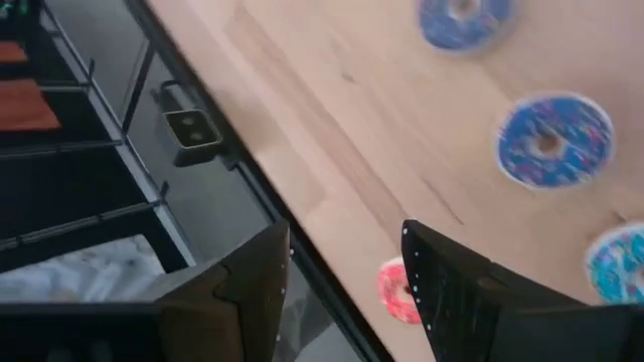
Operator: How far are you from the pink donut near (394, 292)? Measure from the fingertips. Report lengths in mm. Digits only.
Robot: 140
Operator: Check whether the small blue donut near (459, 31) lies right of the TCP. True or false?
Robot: true
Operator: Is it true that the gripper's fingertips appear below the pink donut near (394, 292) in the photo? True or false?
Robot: false
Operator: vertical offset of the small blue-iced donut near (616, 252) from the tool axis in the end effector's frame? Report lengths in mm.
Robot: down by 29
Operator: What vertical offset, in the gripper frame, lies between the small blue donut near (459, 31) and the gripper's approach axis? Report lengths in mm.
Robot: up by 69
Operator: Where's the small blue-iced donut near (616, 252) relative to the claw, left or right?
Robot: right
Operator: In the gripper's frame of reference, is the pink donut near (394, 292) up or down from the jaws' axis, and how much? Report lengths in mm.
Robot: down by 99
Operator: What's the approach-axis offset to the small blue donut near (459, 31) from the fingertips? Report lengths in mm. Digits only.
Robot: 90
